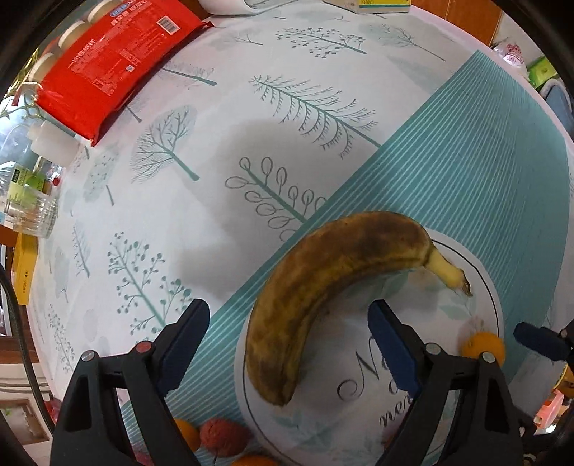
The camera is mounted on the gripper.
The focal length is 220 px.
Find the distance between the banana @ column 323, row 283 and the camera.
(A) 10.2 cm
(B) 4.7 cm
(A)
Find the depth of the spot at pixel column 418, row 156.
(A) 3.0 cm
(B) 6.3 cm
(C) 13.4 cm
(C)
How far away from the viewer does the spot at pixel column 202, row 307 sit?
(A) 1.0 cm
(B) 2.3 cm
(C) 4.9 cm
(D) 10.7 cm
(D)
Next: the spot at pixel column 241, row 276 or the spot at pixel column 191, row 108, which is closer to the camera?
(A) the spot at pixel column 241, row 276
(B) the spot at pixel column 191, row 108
(A)
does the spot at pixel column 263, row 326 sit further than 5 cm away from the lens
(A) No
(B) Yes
(B)
